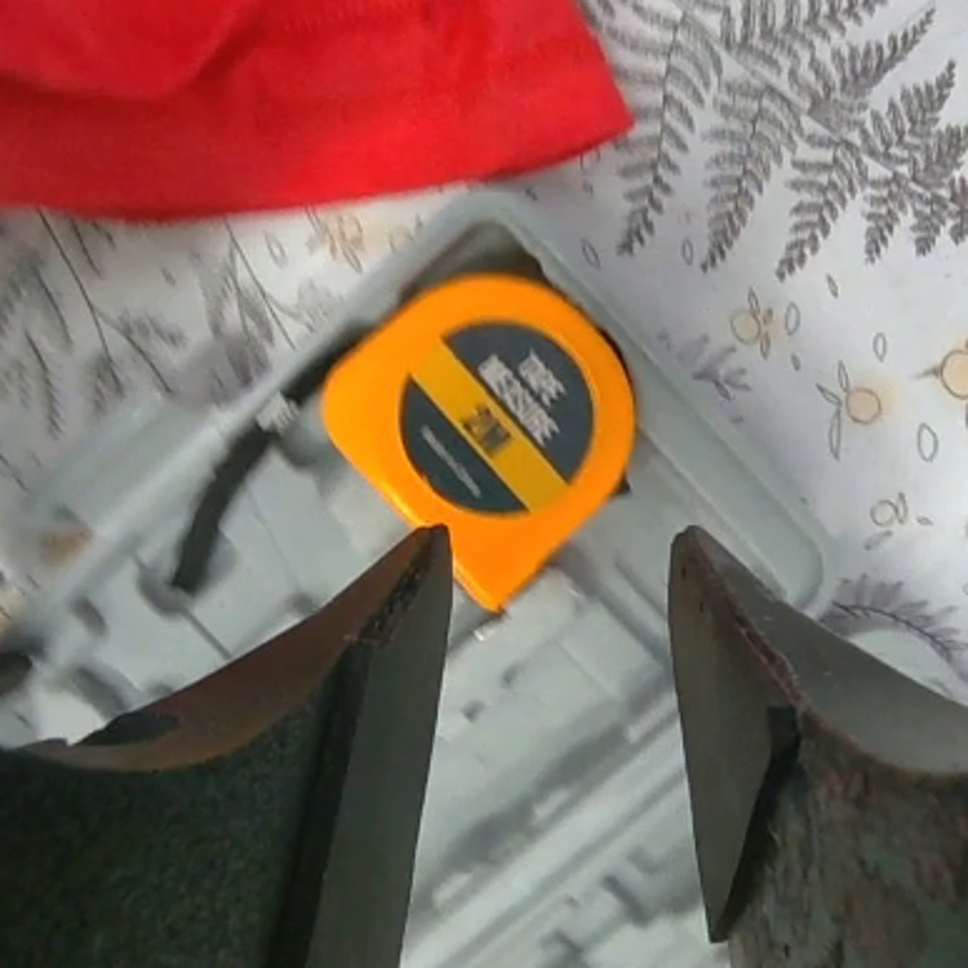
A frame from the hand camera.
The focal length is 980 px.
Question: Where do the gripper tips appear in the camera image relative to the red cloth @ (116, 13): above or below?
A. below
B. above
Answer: A

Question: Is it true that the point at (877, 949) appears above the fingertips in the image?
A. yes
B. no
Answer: B

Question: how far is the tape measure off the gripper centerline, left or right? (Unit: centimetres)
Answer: left 1.5 cm

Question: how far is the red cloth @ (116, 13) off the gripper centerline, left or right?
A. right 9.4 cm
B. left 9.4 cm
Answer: B

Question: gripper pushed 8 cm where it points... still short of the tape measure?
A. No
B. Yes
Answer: A

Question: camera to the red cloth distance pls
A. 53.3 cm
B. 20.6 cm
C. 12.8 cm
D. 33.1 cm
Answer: B

